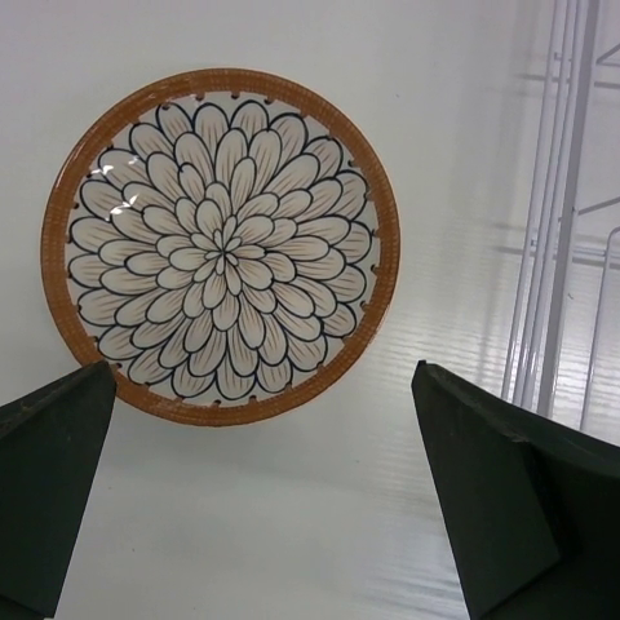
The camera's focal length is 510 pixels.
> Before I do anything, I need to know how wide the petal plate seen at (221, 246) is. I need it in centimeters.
20.7 centimeters
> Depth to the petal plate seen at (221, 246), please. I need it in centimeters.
31.2 centimeters
